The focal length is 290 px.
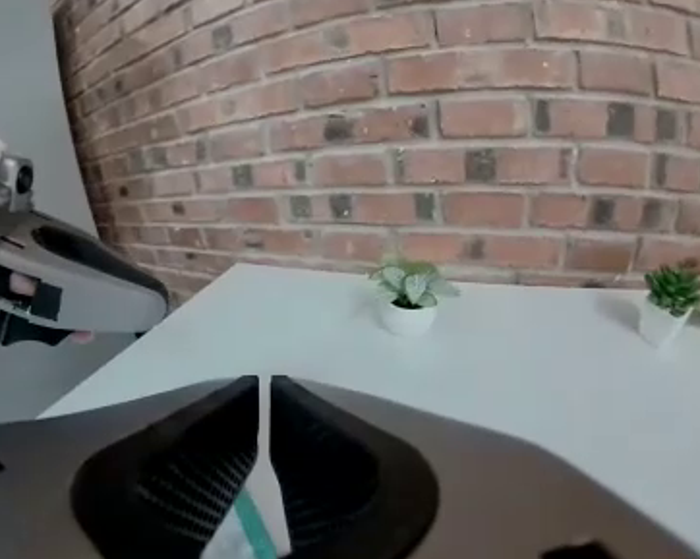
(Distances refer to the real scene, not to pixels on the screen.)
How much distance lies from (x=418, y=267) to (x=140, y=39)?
0.63m

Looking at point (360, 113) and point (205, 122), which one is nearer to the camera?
point (360, 113)

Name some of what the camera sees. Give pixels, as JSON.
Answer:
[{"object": "teal zip strip", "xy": [254, 527]}]

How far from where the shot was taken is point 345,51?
323mm

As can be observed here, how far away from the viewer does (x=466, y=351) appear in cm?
32.3

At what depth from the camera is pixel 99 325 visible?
0.12 metres

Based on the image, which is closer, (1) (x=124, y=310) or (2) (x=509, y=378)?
(1) (x=124, y=310)

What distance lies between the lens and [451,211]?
403mm

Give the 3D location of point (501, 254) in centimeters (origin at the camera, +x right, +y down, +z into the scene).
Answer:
(21.6, -3.1, 41.5)

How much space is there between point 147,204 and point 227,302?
0.35m

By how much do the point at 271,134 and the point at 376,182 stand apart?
0.18 metres

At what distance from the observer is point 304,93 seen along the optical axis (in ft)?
1.19

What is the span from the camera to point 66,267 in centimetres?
9.6

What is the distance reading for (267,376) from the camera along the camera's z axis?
0.969 feet

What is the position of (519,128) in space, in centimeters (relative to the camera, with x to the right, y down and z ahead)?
(22.2, -17.7, 33.2)

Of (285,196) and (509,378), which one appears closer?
(509,378)

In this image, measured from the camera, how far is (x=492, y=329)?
0.35 metres

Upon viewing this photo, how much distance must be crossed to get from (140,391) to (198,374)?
2.65 inches
